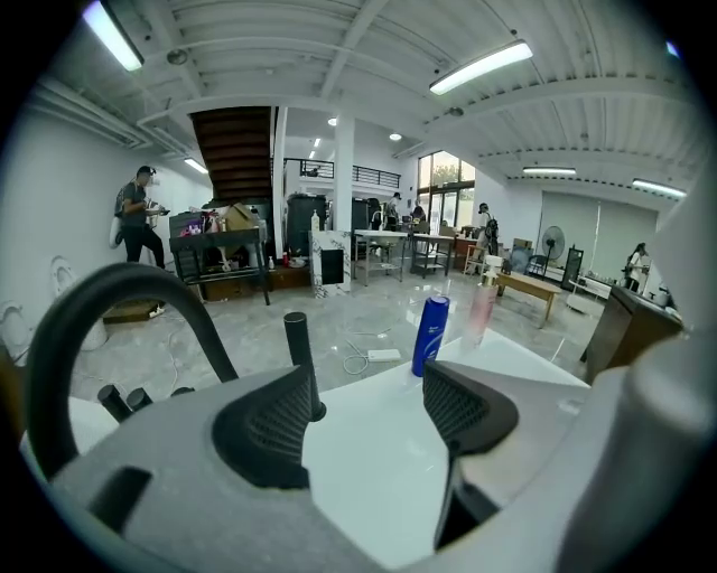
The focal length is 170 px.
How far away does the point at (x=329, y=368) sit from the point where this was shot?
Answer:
3.4 feet or so.
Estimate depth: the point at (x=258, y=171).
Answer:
Maybe 8.8 feet.
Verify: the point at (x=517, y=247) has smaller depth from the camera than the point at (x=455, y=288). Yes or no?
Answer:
No
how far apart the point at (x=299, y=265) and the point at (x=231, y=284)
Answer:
3.2 feet or so.
